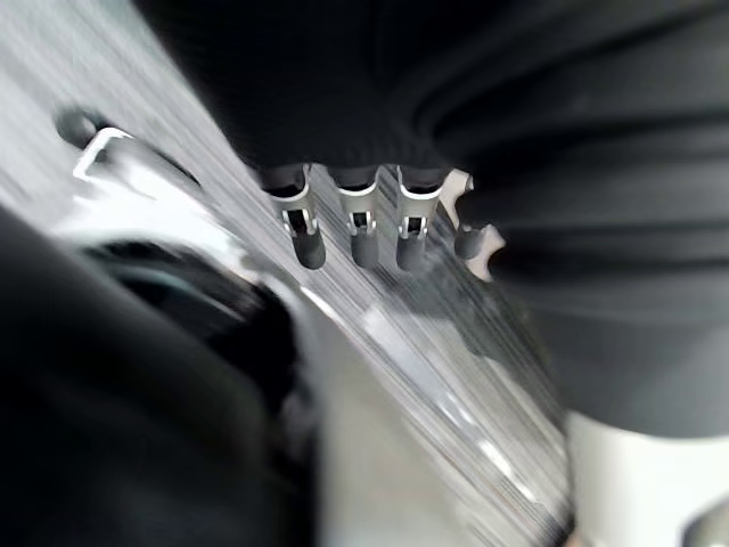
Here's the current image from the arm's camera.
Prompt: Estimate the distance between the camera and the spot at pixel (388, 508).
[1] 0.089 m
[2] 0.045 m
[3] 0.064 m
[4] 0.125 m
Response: [4] 0.125 m

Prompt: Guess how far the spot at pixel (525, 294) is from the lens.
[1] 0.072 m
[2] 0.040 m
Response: [1] 0.072 m

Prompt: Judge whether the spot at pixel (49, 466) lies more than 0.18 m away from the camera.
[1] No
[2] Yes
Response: [1] No

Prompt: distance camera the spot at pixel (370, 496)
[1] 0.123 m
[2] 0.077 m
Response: [1] 0.123 m

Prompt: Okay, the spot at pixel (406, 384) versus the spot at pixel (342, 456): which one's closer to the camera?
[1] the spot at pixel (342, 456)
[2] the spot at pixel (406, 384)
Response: [1] the spot at pixel (342, 456)

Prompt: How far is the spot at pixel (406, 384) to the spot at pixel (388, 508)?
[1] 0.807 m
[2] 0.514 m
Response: [2] 0.514 m

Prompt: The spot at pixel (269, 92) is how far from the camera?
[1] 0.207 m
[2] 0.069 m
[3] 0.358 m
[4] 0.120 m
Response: [2] 0.069 m

